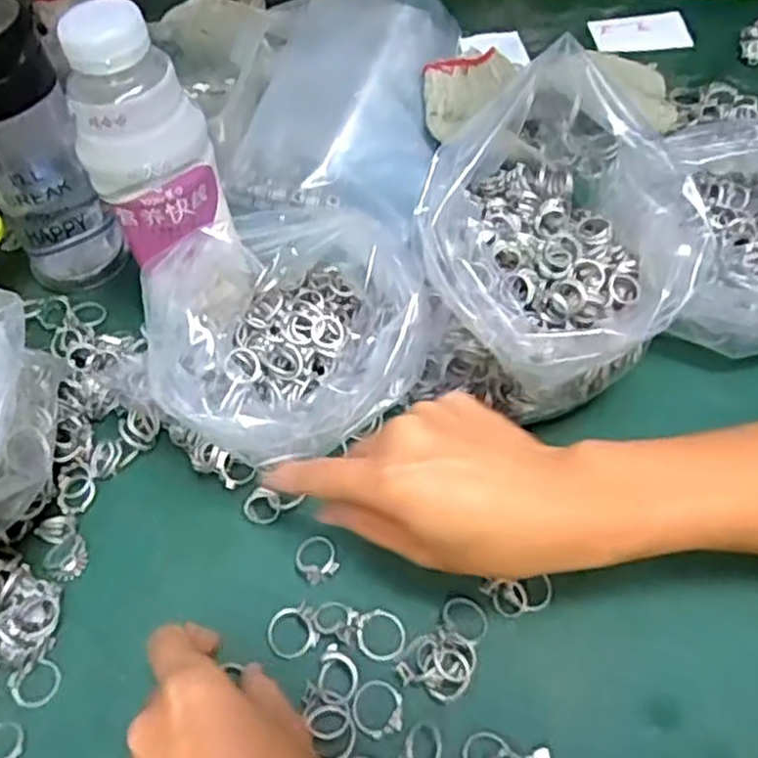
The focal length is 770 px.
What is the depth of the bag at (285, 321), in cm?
41.1
